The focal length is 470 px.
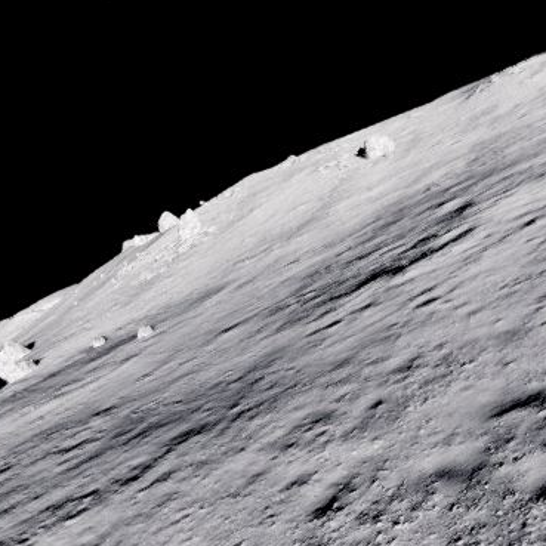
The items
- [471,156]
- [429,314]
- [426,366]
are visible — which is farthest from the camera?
[471,156]

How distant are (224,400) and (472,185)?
20.5 m

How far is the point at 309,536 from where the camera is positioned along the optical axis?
6.61 metres

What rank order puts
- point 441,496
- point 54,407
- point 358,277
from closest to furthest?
point 441,496, point 358,277, point 54,407

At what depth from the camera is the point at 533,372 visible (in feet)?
26.0

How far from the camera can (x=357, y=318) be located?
14885 mm

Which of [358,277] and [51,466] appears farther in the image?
[358,277]

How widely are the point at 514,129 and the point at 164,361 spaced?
32.6 metres

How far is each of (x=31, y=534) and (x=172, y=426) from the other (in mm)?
4156

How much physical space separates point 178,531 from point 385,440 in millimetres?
4095

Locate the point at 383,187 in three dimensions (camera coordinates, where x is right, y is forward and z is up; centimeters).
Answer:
(955, 4098, 719)

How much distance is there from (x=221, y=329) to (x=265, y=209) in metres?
32.0

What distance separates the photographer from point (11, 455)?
18978 mm

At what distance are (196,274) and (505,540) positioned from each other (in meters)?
40.6

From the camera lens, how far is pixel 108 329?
41.5 metres

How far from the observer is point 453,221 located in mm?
21366

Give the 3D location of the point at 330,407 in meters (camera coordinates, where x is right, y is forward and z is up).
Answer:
(1.27, 10.10, -2.97)

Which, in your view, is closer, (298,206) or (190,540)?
(190,540)

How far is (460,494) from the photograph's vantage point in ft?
19.8

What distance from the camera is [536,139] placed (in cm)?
3083

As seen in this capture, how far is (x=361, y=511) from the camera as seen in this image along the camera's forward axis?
21.7 ft

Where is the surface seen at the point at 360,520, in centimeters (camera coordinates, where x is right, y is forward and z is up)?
(125, 646, -355)

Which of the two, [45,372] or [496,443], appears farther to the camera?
[45,372]
